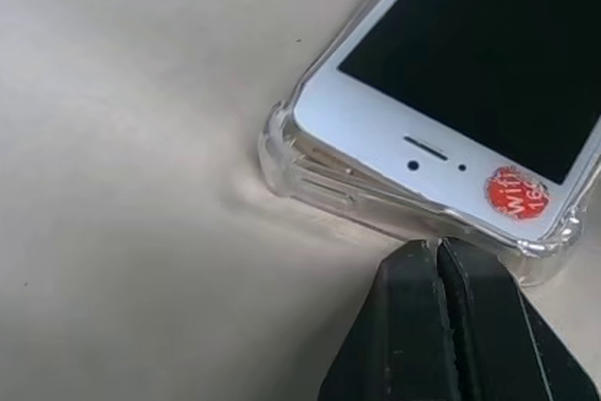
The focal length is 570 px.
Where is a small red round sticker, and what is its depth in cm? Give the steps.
Location: (515, 194)
Edge pixels: (489, 177), (541, 213)
Size in the image = √((541 - 489)² + (213 - 177)²) = 63 px
Physical size ≈ 1.1 cm
Distance from the camera = focal length · physical size / size in the image = 570 · 1.1 / 63 = 10.0 cm
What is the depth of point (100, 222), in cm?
10.5
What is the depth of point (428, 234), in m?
0.106
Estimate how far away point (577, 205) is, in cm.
10.5
